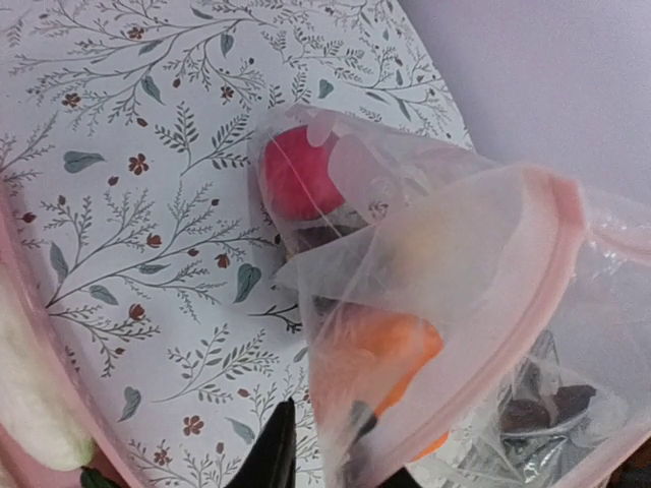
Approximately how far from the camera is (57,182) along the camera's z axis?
19.6 cm

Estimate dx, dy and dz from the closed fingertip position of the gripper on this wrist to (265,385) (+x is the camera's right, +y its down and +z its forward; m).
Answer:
(-0.046, 0.066, 0.166)

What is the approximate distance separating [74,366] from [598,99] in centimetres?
69.0

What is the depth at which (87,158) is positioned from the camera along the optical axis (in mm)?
211

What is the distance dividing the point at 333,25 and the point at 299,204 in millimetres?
288

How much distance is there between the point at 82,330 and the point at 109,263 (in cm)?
5.1

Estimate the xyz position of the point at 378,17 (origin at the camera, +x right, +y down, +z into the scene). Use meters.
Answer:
(0.087, -0.342, 0.456)

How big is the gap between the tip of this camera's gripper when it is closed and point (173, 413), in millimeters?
178

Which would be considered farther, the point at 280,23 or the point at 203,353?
the point at 280,23

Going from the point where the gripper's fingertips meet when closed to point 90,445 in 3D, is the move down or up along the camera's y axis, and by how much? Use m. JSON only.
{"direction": "down", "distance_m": 0.067}

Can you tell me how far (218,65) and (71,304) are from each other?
240 millimetres

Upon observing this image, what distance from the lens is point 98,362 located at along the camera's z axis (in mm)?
193

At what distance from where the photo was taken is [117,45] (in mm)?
233

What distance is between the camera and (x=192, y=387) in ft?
0.745

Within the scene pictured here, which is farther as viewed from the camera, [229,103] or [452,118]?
[452,118]

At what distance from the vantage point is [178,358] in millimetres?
226

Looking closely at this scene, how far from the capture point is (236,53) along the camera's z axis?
0.987 ft

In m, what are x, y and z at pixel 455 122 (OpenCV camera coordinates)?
(0.212, -0.187, 0.506)

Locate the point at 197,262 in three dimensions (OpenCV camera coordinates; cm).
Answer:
(-9.3, 1.8, 24.9)

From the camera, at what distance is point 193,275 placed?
24.5cm

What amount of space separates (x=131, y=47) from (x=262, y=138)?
0.493 feet

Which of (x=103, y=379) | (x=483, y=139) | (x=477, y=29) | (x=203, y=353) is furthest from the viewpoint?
(x=483, y=139)

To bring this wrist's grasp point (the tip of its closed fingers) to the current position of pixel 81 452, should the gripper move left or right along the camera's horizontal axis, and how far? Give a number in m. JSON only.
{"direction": "left", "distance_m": 0.136}

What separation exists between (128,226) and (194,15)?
22.1 centimetres

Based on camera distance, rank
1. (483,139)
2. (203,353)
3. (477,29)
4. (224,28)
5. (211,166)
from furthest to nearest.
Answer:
1. (483,139)
2. (477,29)
3. (224,28)
4. (211,166)
5. (203,353)

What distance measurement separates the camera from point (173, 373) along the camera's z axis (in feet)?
0.727

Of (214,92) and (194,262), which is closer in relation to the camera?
(194,262)
